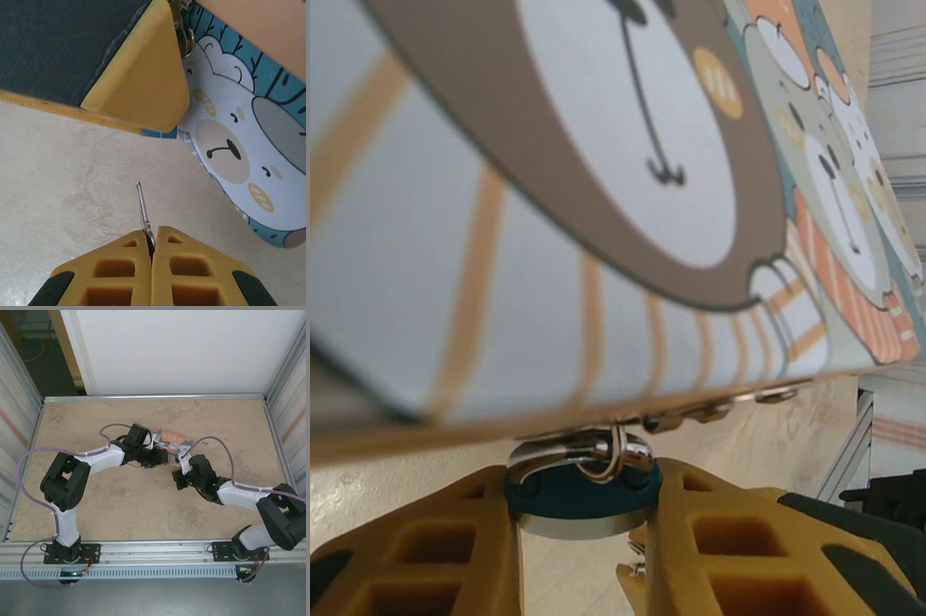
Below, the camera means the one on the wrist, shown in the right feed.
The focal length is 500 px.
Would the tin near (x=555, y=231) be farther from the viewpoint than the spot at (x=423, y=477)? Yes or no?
No
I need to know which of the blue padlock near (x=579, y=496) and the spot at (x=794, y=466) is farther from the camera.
The spot at (x=794, y=466)
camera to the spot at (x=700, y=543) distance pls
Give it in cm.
7.1 centimeters
